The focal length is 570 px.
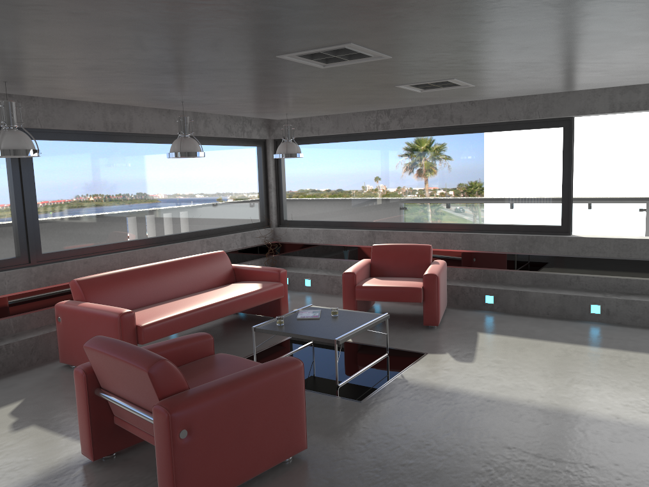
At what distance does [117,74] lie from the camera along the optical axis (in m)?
4.14

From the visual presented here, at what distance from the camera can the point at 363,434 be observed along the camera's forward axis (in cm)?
407

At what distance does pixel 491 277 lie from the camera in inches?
306

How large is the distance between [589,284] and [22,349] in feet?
21.5

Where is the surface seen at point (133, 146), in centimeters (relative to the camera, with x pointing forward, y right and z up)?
(737, -248, 127)

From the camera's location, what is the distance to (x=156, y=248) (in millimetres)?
7557

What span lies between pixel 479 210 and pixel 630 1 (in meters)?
5.32

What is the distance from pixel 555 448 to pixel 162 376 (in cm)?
260

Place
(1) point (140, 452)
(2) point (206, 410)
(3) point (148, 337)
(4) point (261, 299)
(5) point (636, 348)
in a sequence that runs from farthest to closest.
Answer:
1. (4) point (261, 299)
2. (5) point (636, 348)
3. (3) point (148, 337)
4. (1) point (140, 452)
5. (2) point (206, 410)

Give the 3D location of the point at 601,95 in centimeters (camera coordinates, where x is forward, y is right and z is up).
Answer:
(679, 331, 177)

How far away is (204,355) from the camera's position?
4.34m

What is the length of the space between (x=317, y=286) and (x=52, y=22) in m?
6.52

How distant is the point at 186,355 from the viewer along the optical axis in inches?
166

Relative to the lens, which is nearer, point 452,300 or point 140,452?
point 140,452

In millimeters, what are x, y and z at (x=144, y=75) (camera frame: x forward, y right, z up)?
(4201, -1336, 1249)

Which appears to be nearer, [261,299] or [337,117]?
[261,299]

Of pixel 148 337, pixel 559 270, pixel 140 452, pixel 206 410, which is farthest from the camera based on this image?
pixel 559 270

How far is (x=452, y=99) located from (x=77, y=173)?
444 cm

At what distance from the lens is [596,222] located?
922 centimetres

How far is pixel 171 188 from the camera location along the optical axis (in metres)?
7.93

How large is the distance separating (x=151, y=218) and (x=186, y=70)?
155 inches

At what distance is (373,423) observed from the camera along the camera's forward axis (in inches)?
167

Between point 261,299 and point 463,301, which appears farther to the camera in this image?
point 463,301
